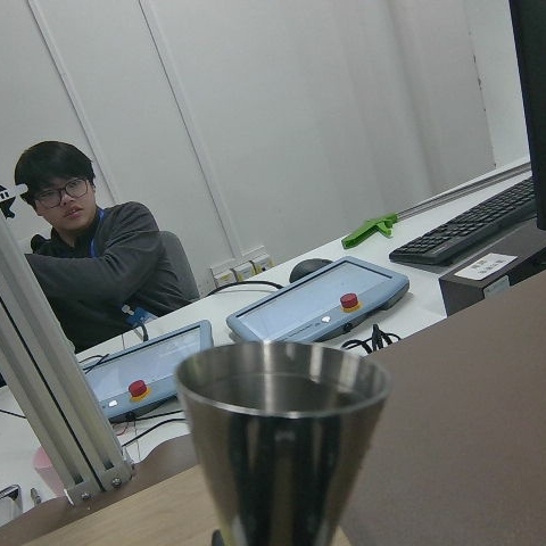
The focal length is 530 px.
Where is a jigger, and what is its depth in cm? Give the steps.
Pixel: (282, 414)
Endpoints: (193, 444), (367, 444)
Span in the image = 367 - 193 = 174 px
Real span ~ 4.8 cm
Depth = focal length * real span / span in the image = 530 * 4.8 / 174 = 14.6 cm
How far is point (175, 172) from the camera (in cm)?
238.8
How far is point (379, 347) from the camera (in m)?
0.682
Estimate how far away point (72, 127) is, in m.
2.235
